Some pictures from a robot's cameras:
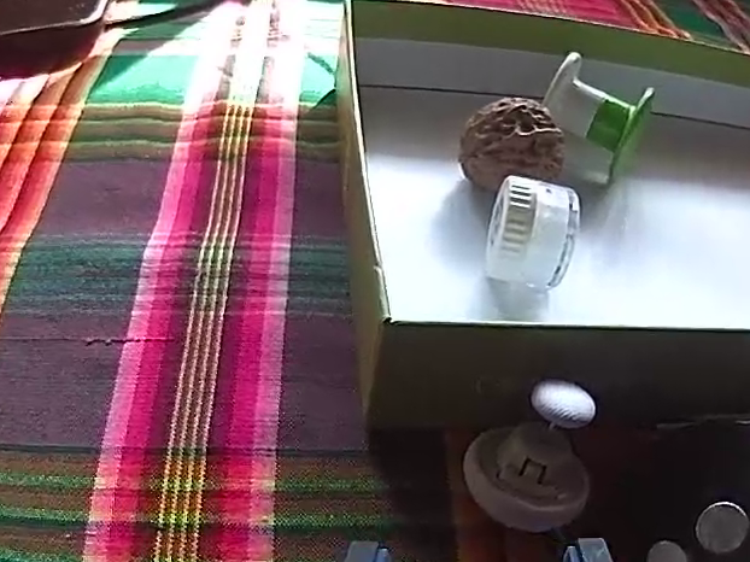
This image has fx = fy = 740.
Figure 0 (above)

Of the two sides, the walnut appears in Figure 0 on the right.
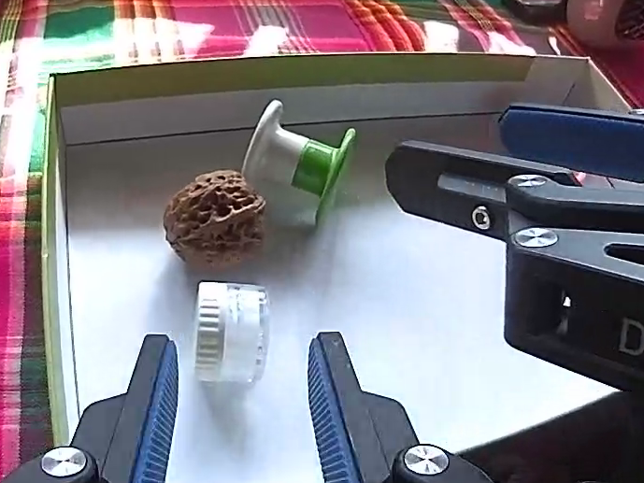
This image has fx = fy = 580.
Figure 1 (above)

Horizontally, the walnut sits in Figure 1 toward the left.
